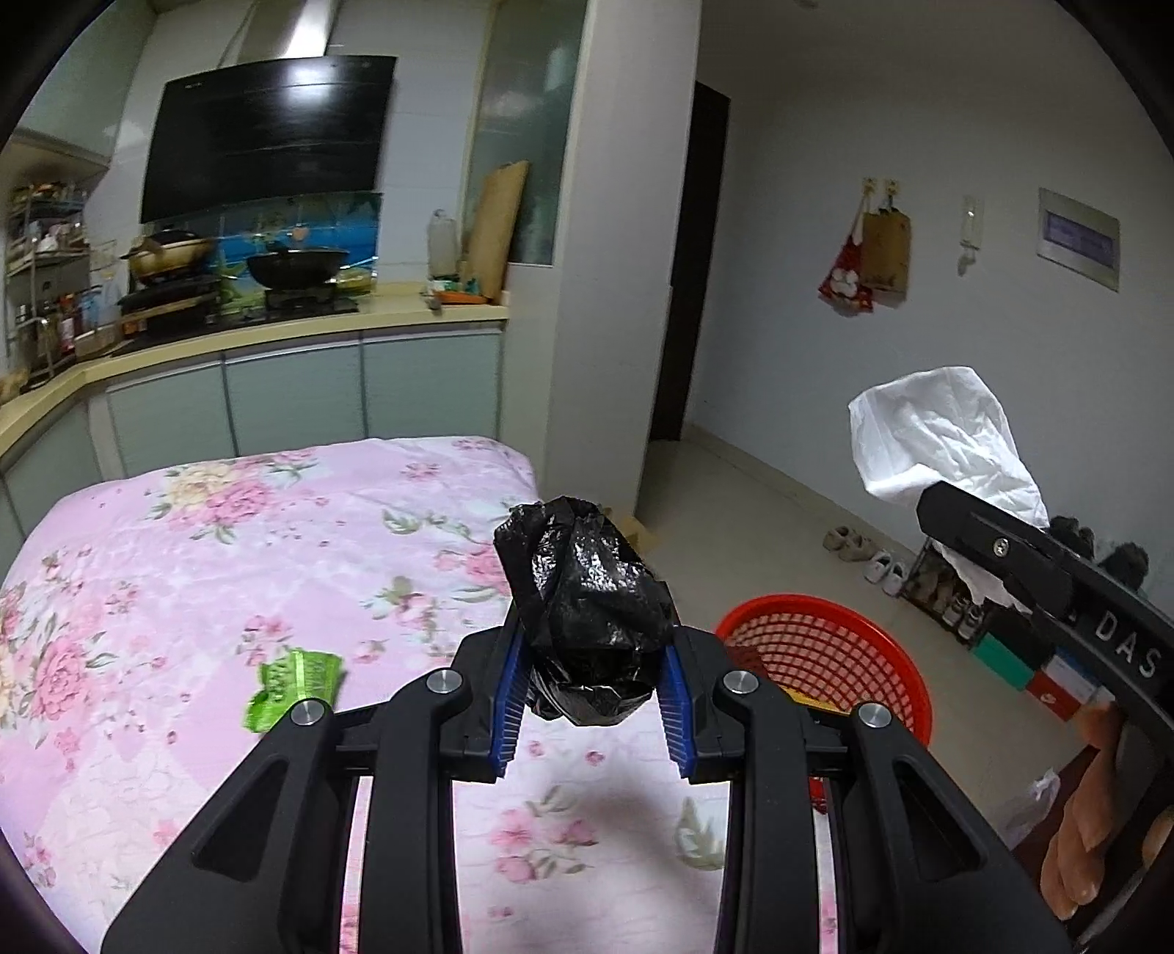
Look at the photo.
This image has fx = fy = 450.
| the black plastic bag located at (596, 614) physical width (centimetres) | 3.4 |
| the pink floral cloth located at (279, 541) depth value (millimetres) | 324 |
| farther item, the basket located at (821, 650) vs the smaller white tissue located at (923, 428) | basket |
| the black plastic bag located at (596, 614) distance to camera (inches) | 3.6 |
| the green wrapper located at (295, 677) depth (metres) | 0.195 |
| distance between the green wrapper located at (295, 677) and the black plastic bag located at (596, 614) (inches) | 8.1 |
